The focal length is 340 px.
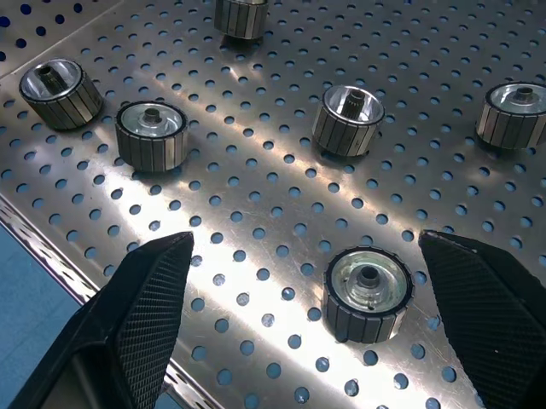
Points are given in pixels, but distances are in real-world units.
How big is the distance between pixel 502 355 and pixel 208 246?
13.6 cm

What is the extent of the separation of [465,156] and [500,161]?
2.1 cm

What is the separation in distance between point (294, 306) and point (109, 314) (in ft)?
0.381

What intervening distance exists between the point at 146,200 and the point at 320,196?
0.321 feet

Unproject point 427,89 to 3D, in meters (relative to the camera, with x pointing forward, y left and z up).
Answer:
(0.231, -0.108, 0.076)

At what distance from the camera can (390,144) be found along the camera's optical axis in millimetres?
210

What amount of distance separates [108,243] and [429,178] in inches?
7.19

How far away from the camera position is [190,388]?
14.2cm

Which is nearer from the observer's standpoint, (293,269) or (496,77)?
(293,269)

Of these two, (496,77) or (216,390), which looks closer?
(216,390)

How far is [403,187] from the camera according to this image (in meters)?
0.196

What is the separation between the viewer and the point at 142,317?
66 mm

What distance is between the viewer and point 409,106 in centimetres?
22.4

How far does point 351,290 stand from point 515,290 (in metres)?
0.083

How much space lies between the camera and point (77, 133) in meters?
0.208

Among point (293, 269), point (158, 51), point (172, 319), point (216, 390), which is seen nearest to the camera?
point (172, 319)

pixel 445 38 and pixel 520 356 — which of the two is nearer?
pixel 520 356

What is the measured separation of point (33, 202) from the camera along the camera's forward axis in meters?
0.185

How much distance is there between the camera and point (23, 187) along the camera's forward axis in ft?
0.626

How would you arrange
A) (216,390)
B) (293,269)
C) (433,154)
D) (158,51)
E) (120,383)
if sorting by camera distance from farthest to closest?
(158,51) → (433,154) → (293,269) → (216,390) → (120,383)

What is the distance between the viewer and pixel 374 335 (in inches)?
5.53

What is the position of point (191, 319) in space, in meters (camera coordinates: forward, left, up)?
(0.160, 0.037, -0.056)

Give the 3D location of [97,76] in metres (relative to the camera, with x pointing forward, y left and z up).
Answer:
(0.232, 0.118, 0.086)
